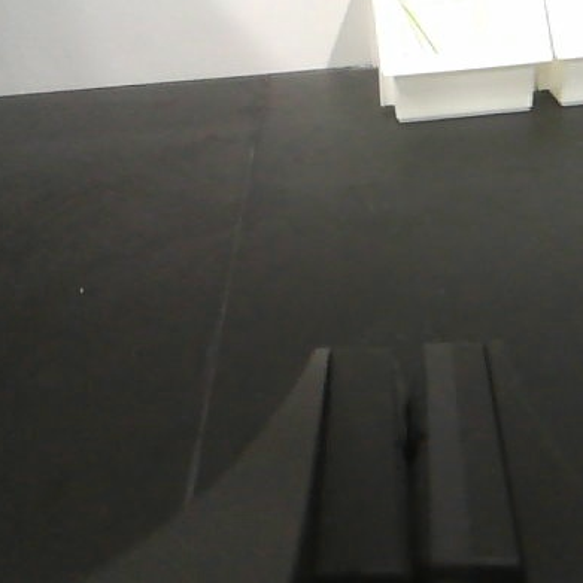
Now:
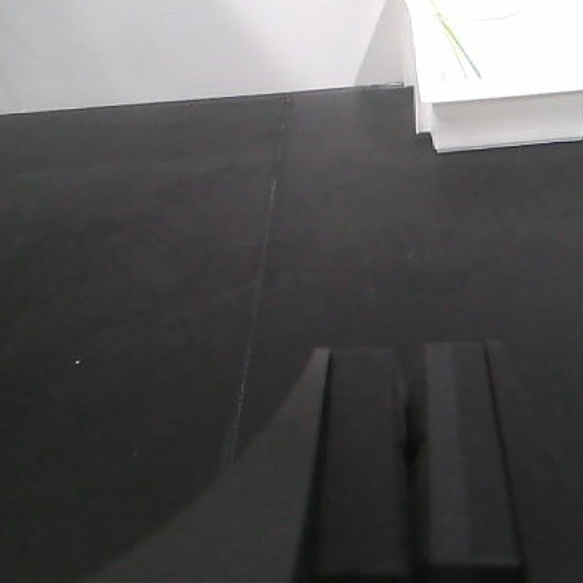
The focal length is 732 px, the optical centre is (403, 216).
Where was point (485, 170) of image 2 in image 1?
[441, 137]
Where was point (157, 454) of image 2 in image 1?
[154, 355]
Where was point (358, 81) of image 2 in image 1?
[330, 63]
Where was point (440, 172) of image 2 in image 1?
[402, 138]
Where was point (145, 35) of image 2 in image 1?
[132, 20]
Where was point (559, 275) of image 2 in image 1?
[498, 218]
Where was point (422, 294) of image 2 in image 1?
[380, 235]
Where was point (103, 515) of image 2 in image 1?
[111, 398]
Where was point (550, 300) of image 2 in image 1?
[489, 237]
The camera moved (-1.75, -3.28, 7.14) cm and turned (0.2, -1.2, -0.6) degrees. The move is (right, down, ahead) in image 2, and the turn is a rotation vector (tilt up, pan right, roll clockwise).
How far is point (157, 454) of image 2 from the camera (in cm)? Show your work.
In image 1: (154, 355)
Lens distortion: small
Corrected for the turn = (154, 355) rotated by (-0.2, 1.2, 0.6) degrees = (169, 354)
Disparity in y = 354 - 454 = -100 px
Pixels from centre = 354 - 216 = 138 px
Depth = (focal length × move down - pixels from centre × move ahead) / disparity = (732 × (-3.28) - 138 × 7.14) / (-100) = (-2400.96 - 985.32) / (-100) = -3386.28 / (-100) = 33.9 cm
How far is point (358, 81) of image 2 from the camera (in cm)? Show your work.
In image 1: (330, 63)
Lens distortion: small
Corrected for the turn = (330, 63) rotated by (-0.2, 1.2, 0.6) degrees = (347, 65)
Disparity in y = 65 - 81 = -16 px
Pixels from centre = 65 - 216 = -151 px
Depth = (focal length × move down - pixels from centre × move ahead) / disparity = (732 × (-3.28) - (-151) × 7.14) / (-16) = (-2400.96 - (-1078.14)) / (-16) = -1322.82 / (-16) = 82.7 cm
